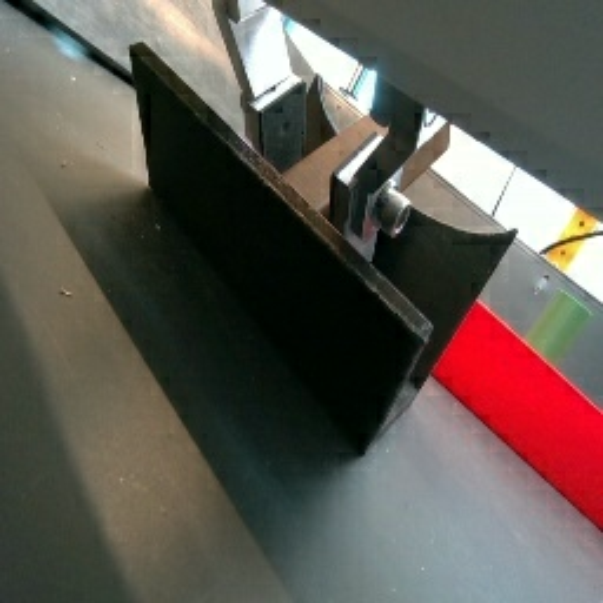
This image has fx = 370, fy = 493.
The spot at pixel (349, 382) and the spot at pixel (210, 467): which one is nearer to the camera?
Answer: the spot at pixel (210, 467)
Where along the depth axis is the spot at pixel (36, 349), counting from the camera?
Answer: around 6.3 centimetres
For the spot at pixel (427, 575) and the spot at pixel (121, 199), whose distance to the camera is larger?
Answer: the spot at pixel (121, 199)
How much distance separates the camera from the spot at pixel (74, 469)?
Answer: around 5.2 centimetres
